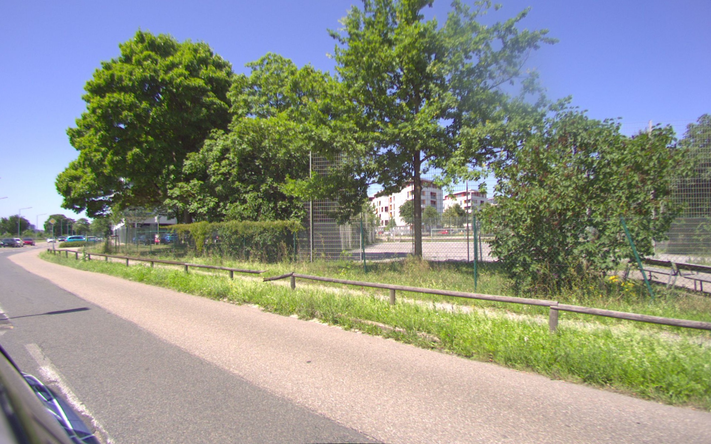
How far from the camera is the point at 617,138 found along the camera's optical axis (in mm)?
7879

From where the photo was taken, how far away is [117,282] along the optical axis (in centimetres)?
1098

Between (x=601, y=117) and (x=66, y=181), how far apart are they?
29502 millimetres

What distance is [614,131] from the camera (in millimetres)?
7386

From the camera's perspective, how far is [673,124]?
24.2 feet

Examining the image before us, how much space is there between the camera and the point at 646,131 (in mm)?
7725

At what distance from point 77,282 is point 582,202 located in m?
13.2

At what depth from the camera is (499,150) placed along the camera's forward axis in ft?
42.7

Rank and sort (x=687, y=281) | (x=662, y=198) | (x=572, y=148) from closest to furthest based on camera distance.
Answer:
1. (x=662, y=198)
2. (x=572, y=148)
3. (x=687, y=281)

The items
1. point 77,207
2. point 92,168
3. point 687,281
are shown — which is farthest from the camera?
point 77,207

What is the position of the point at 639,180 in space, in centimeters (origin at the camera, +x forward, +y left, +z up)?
(701, -550, 74)

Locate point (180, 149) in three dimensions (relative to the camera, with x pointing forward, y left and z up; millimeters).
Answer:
(22414, 10306, 4227)

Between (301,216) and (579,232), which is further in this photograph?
(301,216)

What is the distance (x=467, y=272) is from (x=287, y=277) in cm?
586

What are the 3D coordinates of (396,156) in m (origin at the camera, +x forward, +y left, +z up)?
(13.96, -1.74, 2.36)

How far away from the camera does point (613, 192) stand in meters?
8.18

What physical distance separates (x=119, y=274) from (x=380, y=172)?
975cm

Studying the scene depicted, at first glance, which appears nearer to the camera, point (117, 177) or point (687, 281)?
point (687, 281)

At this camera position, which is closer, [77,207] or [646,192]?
[646,192]

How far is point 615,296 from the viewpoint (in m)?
6.40

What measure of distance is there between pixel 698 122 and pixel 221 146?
29.6 meters

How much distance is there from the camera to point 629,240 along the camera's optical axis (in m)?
7.20

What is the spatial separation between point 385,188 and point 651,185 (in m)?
11.3
